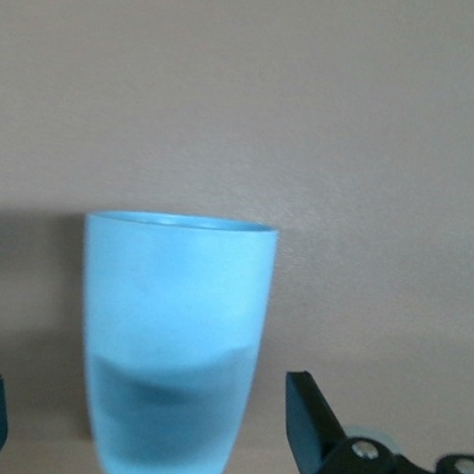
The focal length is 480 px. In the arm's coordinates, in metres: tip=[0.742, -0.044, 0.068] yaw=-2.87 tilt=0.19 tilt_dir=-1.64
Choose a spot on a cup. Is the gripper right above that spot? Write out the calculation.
Cup: at (177, 318)
Spot straight below the gripper: (146, 379)
Gap right in the image ≈ 0.011 m
Gap up in the image ≈ 0.022 m
Image right, in the arm's axes = (cos(yaw), sin(yaw)) = (cos(-2.87), sin(-2.87)) = (-0.963, -0.268)
Image up, in the arm's axes = (-sin(yaw), cos(yaw)) = (0.268, -0.963)
Move = gap right × image right + gap up × image up = 0.011 × (-0.963, -0.268) + 0.022 × (0.268, -0.963) = (-0.005, -0.024) m
Target = tip + move = (0.742, -0.044) + (-0.005, -0.024) = (0.737, -0.068) m
Distance to move = √((-0.005)² + (-0.024)²) = 0.025 m
Lined up (within 0.02 m)? 0.025 ≥ 0.02, so no
